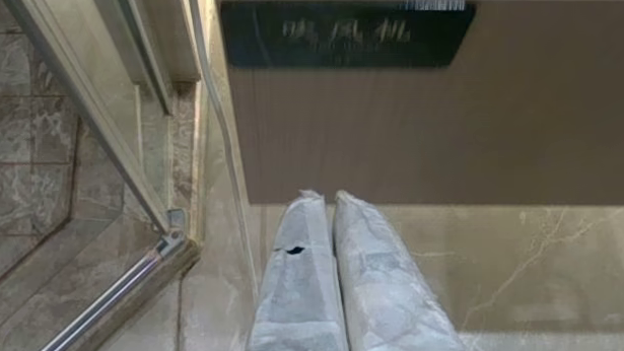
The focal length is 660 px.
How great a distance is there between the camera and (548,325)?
64.8 cm

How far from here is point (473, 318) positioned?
0.644 meters

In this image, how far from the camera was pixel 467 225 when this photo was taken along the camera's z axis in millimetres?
678

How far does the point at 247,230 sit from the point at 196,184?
69mm

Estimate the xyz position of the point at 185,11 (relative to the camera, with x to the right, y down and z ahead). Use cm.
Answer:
(-11.1, -13.5, 56.3)

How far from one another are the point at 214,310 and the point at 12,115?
0.291 meters

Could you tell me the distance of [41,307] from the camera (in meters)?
0.582

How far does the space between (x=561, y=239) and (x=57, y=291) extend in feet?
1.633

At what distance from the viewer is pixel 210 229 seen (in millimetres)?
656

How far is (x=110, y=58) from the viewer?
47.0cm

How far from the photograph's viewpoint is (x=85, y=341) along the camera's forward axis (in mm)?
573

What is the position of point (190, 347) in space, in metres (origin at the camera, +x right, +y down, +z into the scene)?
(-0.121, 0.165, 0.609)

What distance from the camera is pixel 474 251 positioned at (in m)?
0.669

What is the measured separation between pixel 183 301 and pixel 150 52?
0.236 m
